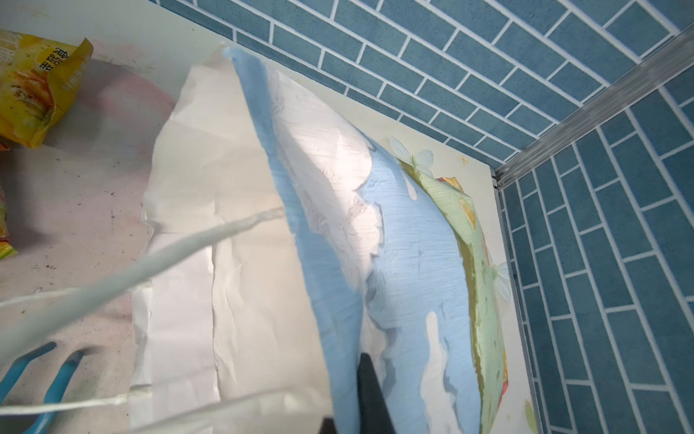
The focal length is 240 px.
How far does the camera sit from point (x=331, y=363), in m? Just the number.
0.077
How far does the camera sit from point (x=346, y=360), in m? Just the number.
0.081
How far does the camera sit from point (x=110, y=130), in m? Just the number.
0.287
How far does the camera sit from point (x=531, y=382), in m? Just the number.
0.414
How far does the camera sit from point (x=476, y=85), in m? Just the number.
0.443
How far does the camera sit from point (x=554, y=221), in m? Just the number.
0.479
